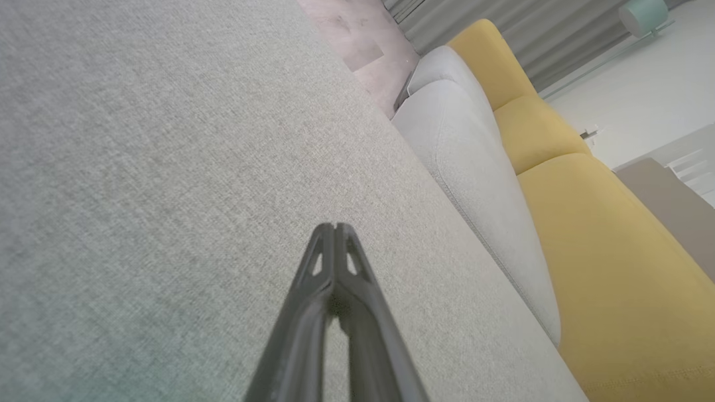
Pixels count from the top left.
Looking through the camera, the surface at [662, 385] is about 0.655 metres away.
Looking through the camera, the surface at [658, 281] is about 0.802 metres away.
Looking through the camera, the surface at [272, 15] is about 0.280 metres away.
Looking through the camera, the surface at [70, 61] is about 0.118 metres away.
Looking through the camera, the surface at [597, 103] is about 2.391 metres away.
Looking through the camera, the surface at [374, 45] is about 2.130 metres away.
